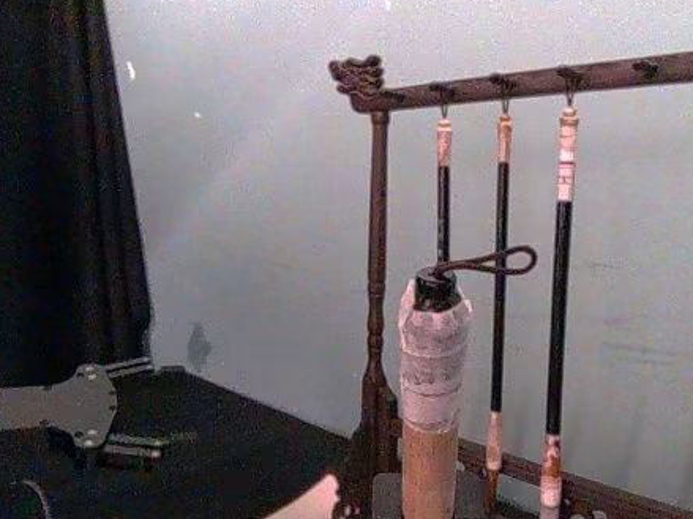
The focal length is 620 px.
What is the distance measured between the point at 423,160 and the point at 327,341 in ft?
0.798

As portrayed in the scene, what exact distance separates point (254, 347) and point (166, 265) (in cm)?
24.3

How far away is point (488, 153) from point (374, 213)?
13.8 centimetres

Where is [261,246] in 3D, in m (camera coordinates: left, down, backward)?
(0.104, -0.015, -0.782)

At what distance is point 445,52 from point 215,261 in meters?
0.455

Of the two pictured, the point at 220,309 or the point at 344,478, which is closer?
the point at 344,478

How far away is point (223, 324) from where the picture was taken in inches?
34.11

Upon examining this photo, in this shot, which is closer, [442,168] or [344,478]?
[442,168]

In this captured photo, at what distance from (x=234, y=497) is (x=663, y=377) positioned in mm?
384

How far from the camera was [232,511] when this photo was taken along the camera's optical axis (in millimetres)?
542

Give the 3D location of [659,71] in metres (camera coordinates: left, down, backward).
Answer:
(-0.153, -0.093, -0.298)

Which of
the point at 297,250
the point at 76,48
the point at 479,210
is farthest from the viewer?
the point at 76,48

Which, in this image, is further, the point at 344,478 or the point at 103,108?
the point at 103,108

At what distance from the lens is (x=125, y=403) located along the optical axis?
2.770ft

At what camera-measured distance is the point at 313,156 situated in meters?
0.690

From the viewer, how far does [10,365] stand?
958 millimetres

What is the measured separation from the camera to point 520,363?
1.688ft

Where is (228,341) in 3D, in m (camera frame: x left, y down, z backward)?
(0.161, 0.114, -0.865)

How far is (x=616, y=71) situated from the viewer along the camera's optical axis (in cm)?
30.8

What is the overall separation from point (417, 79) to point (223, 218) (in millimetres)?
369

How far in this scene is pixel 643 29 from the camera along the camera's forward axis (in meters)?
0.416

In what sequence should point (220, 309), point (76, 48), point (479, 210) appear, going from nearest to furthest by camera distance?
1. point (479, 210)
2. point (220, 309)
3. point (76, 48)

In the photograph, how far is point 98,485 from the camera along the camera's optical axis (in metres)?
0.611
